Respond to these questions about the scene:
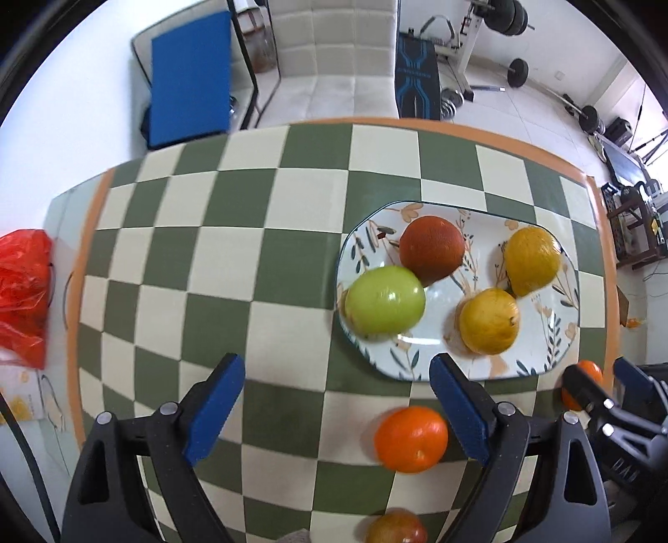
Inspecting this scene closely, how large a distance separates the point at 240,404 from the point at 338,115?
2.455ft

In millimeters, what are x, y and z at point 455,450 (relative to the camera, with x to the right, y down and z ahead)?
(125, 174, 204)

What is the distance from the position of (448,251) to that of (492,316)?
0.207ft

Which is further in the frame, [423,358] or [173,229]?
[173,229]

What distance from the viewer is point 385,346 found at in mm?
213

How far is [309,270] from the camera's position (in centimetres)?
24.4

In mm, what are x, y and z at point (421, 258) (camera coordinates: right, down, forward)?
(65, -19, 189)

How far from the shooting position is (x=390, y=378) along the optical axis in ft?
0.731

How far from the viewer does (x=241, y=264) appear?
0.249 m

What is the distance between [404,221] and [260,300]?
0.516 ft

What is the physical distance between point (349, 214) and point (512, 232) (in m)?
0.177

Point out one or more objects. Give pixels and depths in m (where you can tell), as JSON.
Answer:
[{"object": "dark red orange", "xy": [431, 249], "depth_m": 0.184}, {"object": "plate", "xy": [559, 334]}, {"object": "green apple", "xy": [384, 300], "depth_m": 0.176}, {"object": "checkered cloth", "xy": [208, 251], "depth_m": 0.253}]

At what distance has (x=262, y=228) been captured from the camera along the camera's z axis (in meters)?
0.254

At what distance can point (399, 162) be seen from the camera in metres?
0.261

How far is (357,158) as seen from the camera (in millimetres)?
264

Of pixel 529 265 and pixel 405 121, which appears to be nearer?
pixel 529 265

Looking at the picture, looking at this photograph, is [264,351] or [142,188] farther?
[142,188]

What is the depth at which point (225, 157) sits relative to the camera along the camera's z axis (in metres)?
0.275
